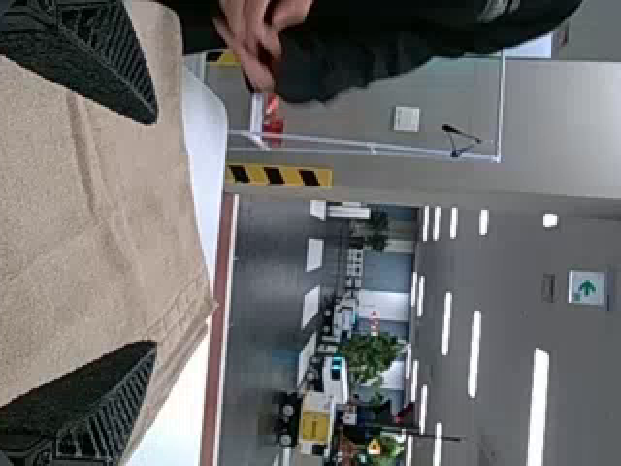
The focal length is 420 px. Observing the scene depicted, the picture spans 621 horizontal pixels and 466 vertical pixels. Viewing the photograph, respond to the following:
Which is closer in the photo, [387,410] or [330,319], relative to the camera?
[387,410]

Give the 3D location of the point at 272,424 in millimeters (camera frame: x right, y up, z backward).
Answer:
(-451, -2309, -5085)

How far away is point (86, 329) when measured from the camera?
369mm

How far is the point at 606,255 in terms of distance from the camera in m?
2.895

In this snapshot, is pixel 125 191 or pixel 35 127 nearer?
pixel 35 127

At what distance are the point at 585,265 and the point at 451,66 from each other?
83.26 inches

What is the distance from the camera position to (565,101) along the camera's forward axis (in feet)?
6.562

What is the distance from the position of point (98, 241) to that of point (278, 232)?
4.327 meters

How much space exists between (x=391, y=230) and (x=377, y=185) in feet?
27.444

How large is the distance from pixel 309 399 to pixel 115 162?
5.698 metres

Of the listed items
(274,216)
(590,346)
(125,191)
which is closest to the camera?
(125,191)

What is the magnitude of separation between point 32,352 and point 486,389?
6.301m

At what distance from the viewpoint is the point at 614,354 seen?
273.3 cm

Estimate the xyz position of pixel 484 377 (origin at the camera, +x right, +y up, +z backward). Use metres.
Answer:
(2.432, -2.024, -5.770)

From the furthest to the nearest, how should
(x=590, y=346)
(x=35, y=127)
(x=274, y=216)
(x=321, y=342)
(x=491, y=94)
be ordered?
(x=321, y=342) → (x=274, y=216) → (x=590, y=346) → (x=491, y=94) → (x=35, y=127)

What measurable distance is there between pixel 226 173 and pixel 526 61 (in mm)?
1642

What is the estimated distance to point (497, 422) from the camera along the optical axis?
5093 mm

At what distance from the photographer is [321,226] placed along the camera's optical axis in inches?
323.65

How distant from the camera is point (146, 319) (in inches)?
18.16

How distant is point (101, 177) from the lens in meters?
0.376

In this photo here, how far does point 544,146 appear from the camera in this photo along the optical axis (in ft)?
6.575

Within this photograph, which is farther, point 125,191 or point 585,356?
point 585,356

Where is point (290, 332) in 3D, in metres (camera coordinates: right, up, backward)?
(-0.273, -1.376, -5.806)
